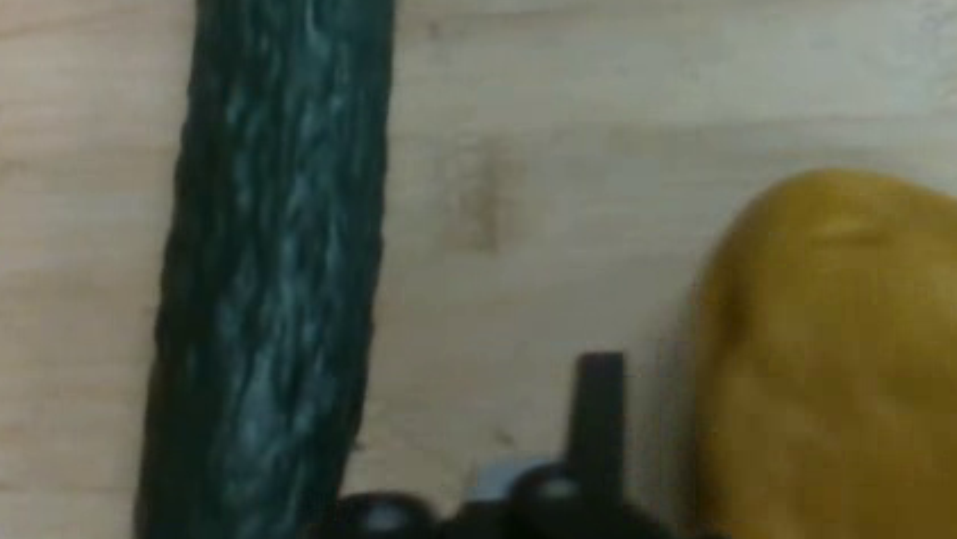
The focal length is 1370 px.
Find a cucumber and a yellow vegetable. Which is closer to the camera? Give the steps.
Cucumber: at (273, 251), depth ~ 22.2 cm
Yellow vegetable: at (849, 267), depth ~ 19.7 cm
Compare the depths: 19.7 < 22.2
Closer to the camera: yellow vegetable
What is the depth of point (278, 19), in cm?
23.3
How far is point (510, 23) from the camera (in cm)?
26.4
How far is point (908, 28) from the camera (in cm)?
25.4
